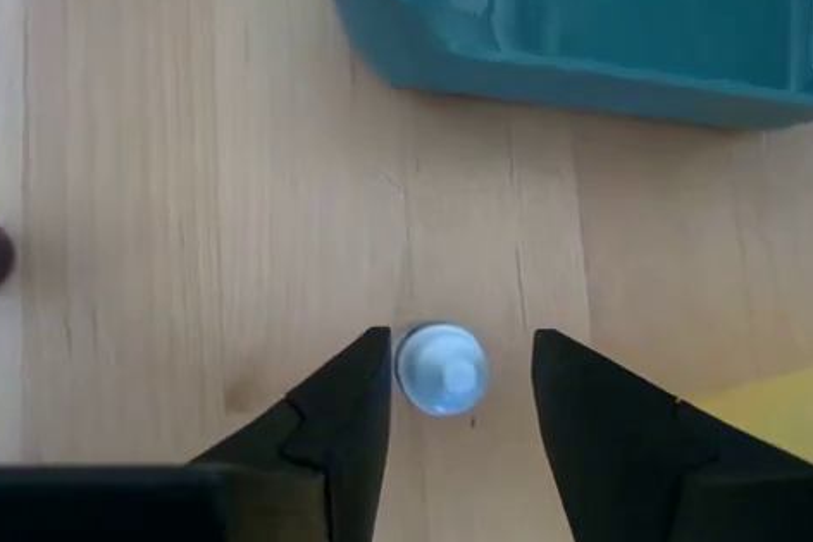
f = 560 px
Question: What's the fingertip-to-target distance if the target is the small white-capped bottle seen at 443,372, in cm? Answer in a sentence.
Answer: The separation between the fingertips and the small white-capped bottle seen at 443,372 measures 1.0 cm.

